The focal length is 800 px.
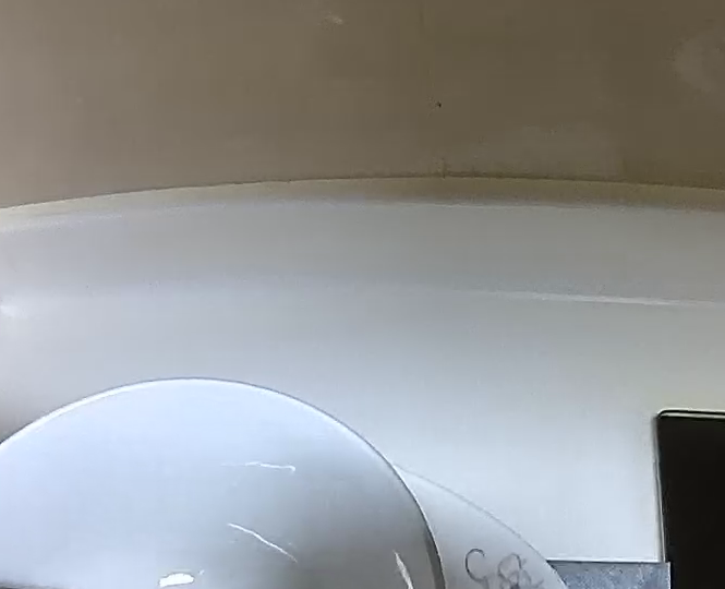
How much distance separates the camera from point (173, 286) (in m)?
0.423

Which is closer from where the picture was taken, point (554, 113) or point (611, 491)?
point (611, 491)

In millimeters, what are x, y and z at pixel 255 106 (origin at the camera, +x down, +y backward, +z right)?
(-87, -367, -49)

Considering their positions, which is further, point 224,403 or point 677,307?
point 677,307

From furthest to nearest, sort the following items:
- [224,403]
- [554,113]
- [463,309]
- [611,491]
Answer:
[463,309], [554,113], [611,491], [224,403]

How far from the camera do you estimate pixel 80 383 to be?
1.271 ft

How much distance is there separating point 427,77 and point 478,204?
0.063m

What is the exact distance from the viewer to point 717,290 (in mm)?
366

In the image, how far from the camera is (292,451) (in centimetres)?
15.4

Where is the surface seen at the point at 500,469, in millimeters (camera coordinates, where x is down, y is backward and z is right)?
(68, -314, 55)

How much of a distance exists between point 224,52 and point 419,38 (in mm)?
85

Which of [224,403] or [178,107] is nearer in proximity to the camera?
[224,403]

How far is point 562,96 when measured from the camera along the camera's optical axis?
0.339 meters

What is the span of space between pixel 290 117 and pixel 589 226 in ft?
0.471

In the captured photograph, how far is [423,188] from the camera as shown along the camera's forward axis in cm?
37.6

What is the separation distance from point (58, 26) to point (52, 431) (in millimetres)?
261

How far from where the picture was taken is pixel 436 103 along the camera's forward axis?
352mm

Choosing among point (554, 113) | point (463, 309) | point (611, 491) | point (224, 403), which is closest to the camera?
point (224, 403)

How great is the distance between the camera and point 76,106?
0.379m

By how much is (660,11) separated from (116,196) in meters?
0.273

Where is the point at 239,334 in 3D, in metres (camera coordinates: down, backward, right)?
(0.018, -0.397, -0.060)

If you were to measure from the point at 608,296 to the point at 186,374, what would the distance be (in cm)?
20.4

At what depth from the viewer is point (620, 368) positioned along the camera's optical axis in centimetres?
34.8
